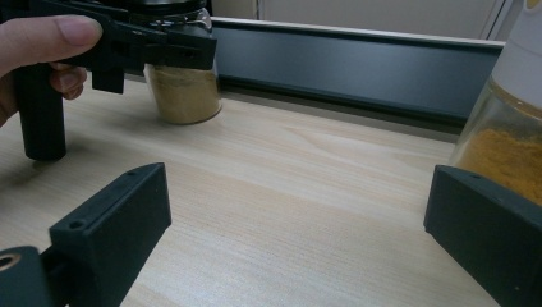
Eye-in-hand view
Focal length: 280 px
Prompt: Distance of pixel (x=55, y=119) from the lens? Round it.
Response: Around 10in.

Prompt: Looking at this photo, what's the depth of pixel (x=385, y=210)? Round it.
Response: 8in from the camera.

Prompt: camera distance: pixel (x=191, y=40) less than pixel (x=162, y=282)? Answer yes or no.
Response: No

Prompt: Looking at this photo, what's the depth of pixel (x=403, y=200)? Round it.
Response: It's roughly 8in from the lens.

Prompt: Now determine: pixel (x=490, y=87) or pixel (x=92, y=67), which is farther from the camera?
Response: Pixel (x=92, y=67), it's more distant.

Prompt: How far are pixel (x=55, y=119) and pixel (x=490, y=87) from each other? Round it.
Response: Just about 13in.

